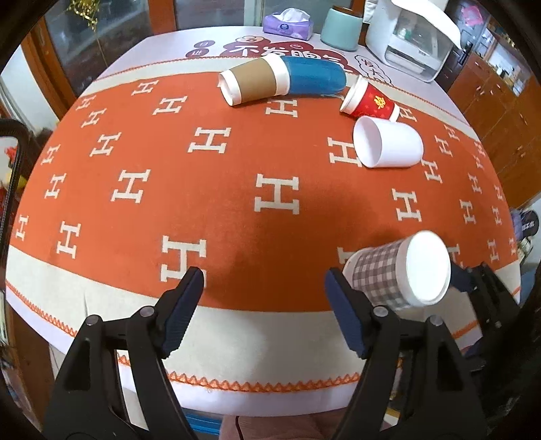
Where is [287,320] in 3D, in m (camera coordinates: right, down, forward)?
(0.021, 0.099, 0.175)

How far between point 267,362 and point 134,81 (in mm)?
548

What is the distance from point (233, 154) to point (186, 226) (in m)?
0.104

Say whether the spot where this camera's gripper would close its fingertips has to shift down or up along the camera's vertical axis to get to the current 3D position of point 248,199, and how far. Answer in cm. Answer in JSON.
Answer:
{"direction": "up", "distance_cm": 5.0}

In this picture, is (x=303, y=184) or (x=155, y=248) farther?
(x=303, y=184)

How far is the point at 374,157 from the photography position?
22.9 cm

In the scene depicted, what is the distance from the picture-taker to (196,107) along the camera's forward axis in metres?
0.280

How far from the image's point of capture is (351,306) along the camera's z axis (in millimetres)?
81

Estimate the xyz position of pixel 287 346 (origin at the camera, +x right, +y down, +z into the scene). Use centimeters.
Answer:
(2.1, 12.4, 16.4)

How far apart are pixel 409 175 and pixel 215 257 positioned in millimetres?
296

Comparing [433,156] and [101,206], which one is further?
[433,156]

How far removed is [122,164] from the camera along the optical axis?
0.758ft

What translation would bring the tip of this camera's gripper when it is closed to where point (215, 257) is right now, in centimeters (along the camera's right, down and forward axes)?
(-4.8, 0.7, 6.5)

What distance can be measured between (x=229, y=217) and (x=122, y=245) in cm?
12.7

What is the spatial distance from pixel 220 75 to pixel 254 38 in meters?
0.350

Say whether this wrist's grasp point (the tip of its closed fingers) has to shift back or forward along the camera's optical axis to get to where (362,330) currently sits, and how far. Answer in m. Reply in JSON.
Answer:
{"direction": "back", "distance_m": 0.064}

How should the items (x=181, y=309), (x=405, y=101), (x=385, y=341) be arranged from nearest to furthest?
(x=385, y=341)
(x=181, y=309)
(x=405, y=101)

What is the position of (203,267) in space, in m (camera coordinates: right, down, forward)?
(-0.060, 0.052, 0.190)

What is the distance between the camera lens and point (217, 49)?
38.6 cm

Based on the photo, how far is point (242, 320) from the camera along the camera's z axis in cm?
17.3

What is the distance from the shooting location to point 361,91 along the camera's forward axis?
238 millimetres

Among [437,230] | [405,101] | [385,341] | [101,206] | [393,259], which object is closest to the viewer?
[385,341]

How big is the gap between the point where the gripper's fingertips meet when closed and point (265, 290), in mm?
66

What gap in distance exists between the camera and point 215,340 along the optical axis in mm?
162

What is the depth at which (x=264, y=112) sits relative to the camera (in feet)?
0.924

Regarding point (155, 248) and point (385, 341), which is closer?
point (385, 341)
